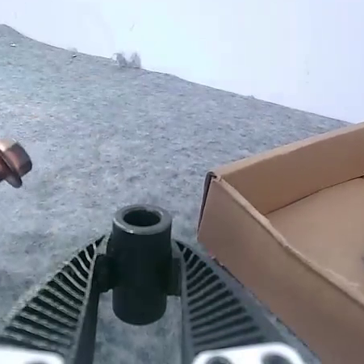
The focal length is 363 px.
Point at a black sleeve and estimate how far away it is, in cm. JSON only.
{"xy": [141, 261], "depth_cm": 10.4}
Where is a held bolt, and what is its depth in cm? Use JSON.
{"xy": [5, 163], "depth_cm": 12.4}
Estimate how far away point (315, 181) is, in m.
0.225
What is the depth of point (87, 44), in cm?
52.0
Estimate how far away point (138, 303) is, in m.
0.111
